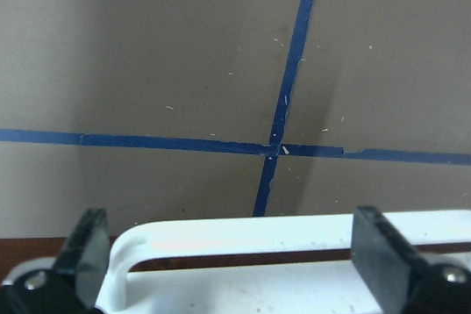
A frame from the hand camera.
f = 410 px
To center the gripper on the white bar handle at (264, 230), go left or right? Right
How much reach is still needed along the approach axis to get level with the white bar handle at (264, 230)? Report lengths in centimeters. 0.7 cm
